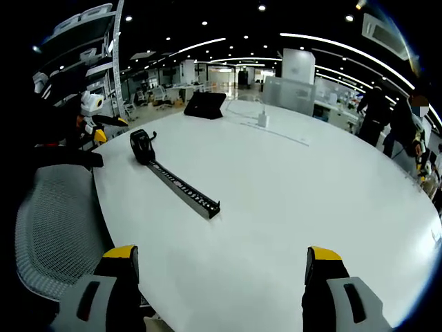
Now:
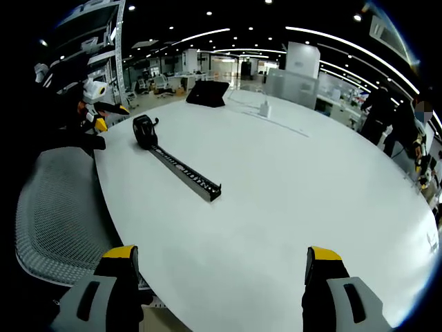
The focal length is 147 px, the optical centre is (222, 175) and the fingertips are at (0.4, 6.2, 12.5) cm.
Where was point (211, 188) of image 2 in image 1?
[210, 205]
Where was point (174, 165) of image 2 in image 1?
[172, 181]
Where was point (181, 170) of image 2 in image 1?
[179, 187]
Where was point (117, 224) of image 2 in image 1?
[115, 242]
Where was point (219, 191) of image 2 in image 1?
[218, 209]
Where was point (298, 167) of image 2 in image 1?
[297, 177]
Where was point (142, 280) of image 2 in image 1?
[142, 298]
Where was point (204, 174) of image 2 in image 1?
[201, 191]
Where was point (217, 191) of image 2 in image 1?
[215, 209]
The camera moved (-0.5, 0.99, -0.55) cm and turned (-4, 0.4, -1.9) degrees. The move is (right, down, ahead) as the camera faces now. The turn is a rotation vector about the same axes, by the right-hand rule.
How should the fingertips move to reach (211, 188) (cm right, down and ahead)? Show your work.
Same point in image 1: (210, 205)
Lens distortion: small
Without the rotation = (210, 205) rotated by (4, -0.4, 1.9) degrees = (208, 194)
Disparity in y = 194 - 188 = 6 px, too small to triangulate
Depth by eye ≈ 24.2 cm
Right of the camera = (x - centre x) * depth / focal length = (211 - 222) * 24.2 / 147 = -1.8 cm
Down from the camera = (y - centre y) * depth / focal length = (188 - 175) * 24.2 / 147 = 2.1 cm
From the fingertips = (right, down, depth) - fingertips = (-1.8, 2.1, 24.2) - (0.4, 6.2, 12.5) = (-2.2, -4.1, 11.7) cm
Is that point where the fingertips would close? no
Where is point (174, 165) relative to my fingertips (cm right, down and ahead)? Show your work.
Same point in image 1: (172, 181)
Lens distortion: small
Without the rotation = (172, 181) rotated by (4, -0.4, 1.9) degrees = (171, 169)
Disparity in y = 169 - 165 = 4 px, too small to triangulate
Depth by eye ≈ 28.7 cm
Right of the camera ≈ -9.8 cm
Down from the camera ≈ -2.1 cm
From the fingertips = (right, down, depth) - fingertips = (-9.8, -2.1, 28.7) - (0.4, 6.2, 12.5) = (-10.2, -8.3, 16.2) cm
Is that point where the fingertips would close? no
